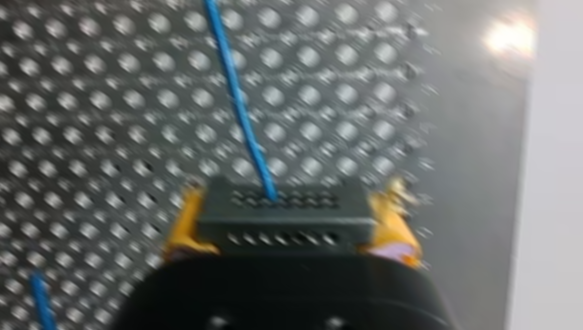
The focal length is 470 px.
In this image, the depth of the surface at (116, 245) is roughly 11.6 inches.
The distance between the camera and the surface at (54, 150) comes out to 11.2 inches.
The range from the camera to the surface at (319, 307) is 3.0 inches.
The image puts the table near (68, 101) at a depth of 10.9 inches.
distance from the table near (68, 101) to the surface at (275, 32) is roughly 5.1 inches
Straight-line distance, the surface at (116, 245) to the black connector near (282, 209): 8.3 inches.
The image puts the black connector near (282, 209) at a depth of 4.7 inches.
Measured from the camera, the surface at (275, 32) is 10.0 inches away.
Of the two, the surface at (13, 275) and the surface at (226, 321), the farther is the surface at (13, 275).
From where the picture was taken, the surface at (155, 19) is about 10.2 inches away.
